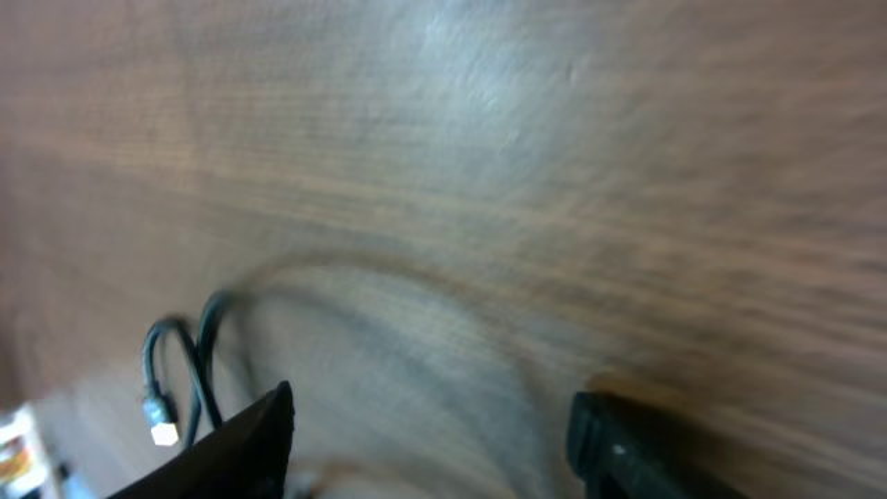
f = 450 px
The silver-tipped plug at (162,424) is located 0.242 metres from the end effector's fingertips.
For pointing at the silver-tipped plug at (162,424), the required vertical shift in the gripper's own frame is down.
